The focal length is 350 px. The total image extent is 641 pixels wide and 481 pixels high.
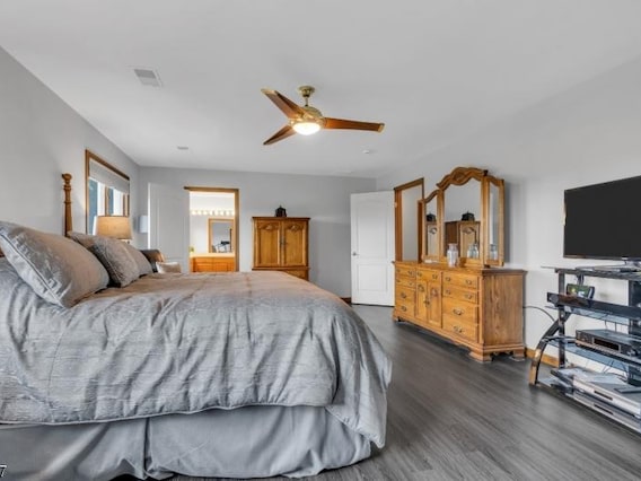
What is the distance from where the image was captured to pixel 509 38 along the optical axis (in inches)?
89.9

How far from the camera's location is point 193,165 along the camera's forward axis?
574cm

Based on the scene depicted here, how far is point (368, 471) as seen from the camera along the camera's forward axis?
5.48 ft

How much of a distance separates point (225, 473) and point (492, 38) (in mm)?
2850

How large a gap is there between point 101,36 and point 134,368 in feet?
6.61

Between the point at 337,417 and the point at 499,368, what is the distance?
6.99ft

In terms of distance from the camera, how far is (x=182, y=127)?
3837 millimetres

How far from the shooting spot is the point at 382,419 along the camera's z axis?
67.0 inches

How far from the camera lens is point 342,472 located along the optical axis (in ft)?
5.43

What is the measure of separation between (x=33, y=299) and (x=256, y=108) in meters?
2.48

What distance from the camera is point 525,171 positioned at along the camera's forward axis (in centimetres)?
353

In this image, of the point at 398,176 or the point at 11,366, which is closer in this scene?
the point at 11,366

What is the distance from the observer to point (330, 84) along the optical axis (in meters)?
2.86

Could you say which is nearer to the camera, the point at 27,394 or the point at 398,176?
the point at 27,394

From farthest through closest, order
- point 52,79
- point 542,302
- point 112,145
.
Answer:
1. point 112,145
2. point 542,302
3. point 52,79

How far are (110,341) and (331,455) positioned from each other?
1126mm

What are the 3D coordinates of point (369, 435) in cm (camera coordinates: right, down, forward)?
(22, 90, 165)

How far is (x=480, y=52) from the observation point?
8.00 feet

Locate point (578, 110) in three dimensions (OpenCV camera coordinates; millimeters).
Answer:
(2129, -1079, 3032)

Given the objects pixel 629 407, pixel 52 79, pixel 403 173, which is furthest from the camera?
pixel 403 173

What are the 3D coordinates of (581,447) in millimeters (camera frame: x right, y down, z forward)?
(1371, 1090, 1927)

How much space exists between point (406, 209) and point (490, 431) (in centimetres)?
417

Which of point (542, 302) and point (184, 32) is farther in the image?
point (542, 302)
